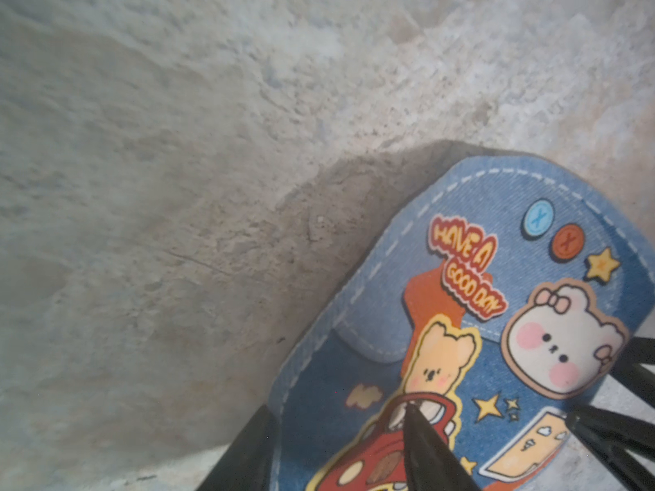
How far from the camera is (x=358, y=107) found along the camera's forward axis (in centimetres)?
7.4

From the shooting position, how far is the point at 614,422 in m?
0.113

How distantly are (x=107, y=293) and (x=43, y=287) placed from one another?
12 mm

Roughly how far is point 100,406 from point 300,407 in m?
0.055

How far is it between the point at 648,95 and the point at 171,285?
0.576ft

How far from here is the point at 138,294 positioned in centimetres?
7.3

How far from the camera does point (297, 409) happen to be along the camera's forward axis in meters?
0.085

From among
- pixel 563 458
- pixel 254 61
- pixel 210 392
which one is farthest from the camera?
pixel 563 458

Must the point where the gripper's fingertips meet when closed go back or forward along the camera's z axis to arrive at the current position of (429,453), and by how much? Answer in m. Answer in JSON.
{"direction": "back", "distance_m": 0.027}

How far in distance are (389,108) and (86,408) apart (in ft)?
0.371

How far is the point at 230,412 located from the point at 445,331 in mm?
77

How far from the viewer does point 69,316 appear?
0.232 ft

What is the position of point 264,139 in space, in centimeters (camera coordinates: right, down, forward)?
(-1.5, -2.5, 7.0)

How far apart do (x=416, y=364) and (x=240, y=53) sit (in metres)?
0.101

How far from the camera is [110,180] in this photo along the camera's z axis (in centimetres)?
6.5

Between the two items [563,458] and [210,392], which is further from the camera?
[563,458]

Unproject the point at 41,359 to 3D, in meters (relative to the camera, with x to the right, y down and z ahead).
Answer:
(-0.070, 0.026, 0.072)

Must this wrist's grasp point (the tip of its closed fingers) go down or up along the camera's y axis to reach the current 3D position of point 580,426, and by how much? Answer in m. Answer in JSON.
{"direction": "down", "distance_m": 0.031}

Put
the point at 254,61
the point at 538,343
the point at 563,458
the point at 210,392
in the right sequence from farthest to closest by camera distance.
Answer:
the point at 563,458 → the point at 538,343 → the point at 210,392 → the point at 254,61

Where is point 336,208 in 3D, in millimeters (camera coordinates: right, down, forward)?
(3, -10, 80)

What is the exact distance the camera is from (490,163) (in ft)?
0.280

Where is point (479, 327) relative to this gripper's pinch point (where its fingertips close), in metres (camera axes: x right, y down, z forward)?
(0.052, -0.023, 0.006)

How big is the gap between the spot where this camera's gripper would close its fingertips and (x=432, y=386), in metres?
0.035

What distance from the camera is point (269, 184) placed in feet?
0.241

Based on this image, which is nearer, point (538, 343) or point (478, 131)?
point (478, 131)

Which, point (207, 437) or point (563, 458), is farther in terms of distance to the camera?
point (563, 458)

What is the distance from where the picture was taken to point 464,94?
0.261 feet
